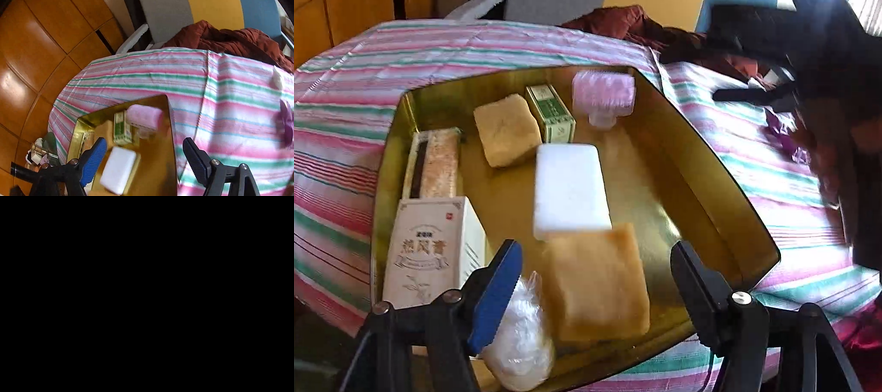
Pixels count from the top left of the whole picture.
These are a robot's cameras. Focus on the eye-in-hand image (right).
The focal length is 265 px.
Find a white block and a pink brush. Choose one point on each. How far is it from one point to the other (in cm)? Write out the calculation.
White block: pixel (569, 190), depth ≈ 21.0 cm
Pink brush: pixel (604, 91), depth ≈ 25.2 cm
Offset across the image ≈ 9.9 cm
Depth offset = 25.2 − 21.0 = 4.2 cm
Total distance = √(offset across the image² + depth offset²) = √(9.9² + 4.2²) = 10.8 cm
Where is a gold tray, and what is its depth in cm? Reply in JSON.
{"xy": [683, 147], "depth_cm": 26.2}
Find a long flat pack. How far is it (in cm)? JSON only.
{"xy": [436, 165], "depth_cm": 20.2}
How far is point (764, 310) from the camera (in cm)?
6.1
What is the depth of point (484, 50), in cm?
38.9
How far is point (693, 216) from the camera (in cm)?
24.4
